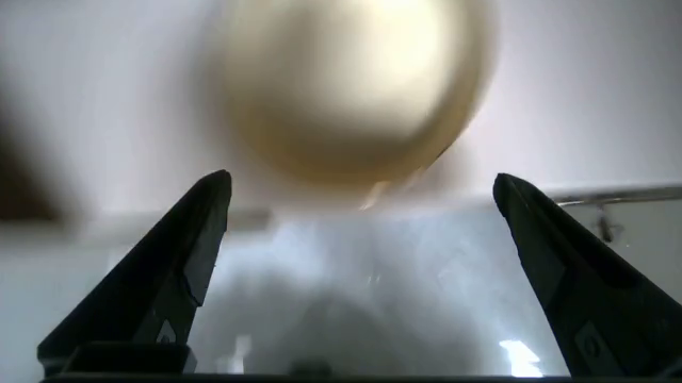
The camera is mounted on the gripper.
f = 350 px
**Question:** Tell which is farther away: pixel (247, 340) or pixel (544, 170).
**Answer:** pixel (247, 340)

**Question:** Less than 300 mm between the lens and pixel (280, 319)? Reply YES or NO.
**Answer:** NO

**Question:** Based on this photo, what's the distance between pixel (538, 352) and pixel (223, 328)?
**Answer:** 532 mm

